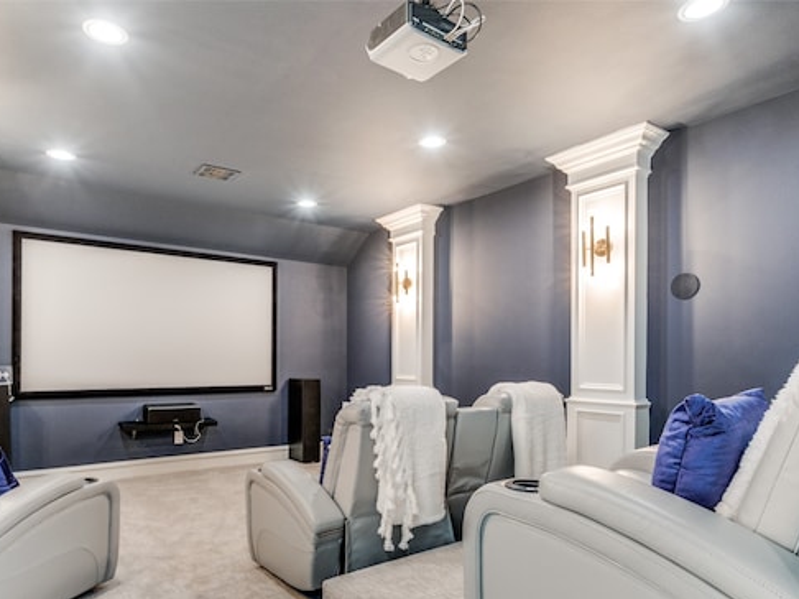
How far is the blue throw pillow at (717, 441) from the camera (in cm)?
118.9
